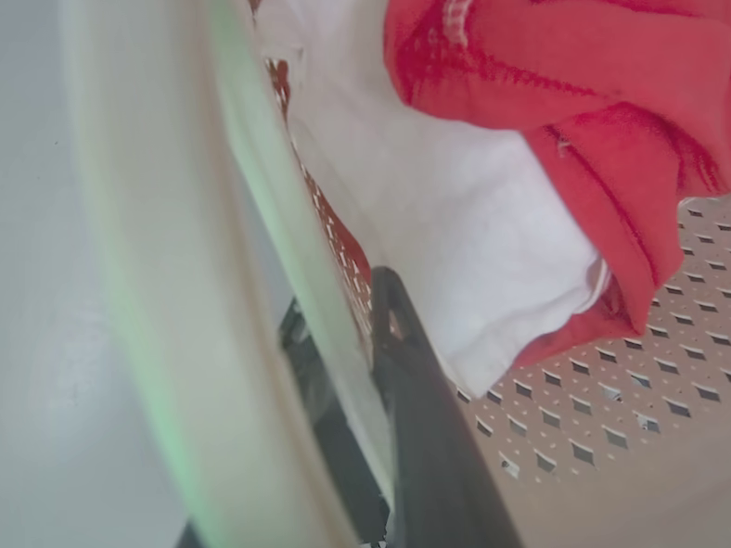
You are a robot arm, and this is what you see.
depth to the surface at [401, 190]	15.5 cm
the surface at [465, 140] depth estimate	14.7 cm
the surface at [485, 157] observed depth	14.8 cm
